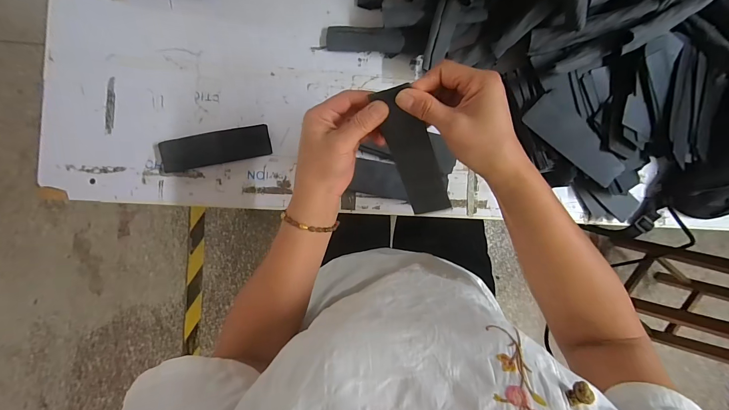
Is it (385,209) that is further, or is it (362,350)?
(385,209)

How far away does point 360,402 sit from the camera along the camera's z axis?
21.0 centimetres

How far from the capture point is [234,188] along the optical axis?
468mm

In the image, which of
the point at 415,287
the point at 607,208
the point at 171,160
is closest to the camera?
the point at 415,287

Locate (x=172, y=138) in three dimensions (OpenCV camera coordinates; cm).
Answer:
(-27.5, -9.5, 45.7)

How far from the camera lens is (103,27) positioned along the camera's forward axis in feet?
1.500

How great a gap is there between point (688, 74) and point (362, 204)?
1.686 feet

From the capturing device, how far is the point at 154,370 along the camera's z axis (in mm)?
283

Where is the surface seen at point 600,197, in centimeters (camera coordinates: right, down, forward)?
(37.3, -1.1, 50.6)

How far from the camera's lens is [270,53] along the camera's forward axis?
0.475m

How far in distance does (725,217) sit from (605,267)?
0.423 metres

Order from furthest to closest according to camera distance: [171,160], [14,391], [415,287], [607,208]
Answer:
[14,391]
[607,208]
[171,160]
[415,287]

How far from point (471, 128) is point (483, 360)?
184 millimetres

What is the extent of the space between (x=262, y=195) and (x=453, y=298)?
0.997 ft

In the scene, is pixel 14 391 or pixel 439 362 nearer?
pixel 439 362

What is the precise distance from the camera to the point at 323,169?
0.316m

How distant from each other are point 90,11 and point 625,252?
1.782 meters

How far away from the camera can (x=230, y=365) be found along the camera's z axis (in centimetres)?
30.2

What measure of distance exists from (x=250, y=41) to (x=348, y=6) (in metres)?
0.156

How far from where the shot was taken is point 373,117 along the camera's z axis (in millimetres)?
312

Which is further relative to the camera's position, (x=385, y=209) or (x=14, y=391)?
(x=14, y=391)

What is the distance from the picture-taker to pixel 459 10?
0.447m

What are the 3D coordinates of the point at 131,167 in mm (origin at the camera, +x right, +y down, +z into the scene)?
(-333, -53, 457)
